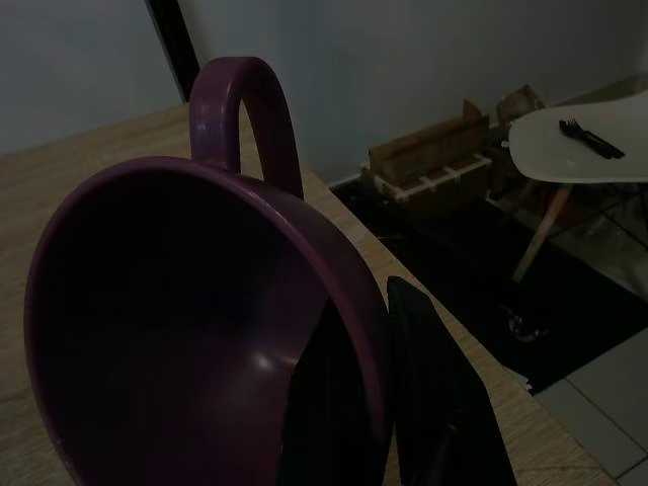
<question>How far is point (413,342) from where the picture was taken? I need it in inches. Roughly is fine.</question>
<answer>3 in</answer>
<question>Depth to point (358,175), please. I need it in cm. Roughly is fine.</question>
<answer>134 cm</answer>
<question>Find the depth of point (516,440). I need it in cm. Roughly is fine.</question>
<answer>16 cm</answer>
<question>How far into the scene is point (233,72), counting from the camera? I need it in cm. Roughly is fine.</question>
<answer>9 cm</answer>
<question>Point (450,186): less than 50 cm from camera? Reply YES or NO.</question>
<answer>NO</answer>
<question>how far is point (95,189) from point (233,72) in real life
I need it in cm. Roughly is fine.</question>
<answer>4 cm</answer>
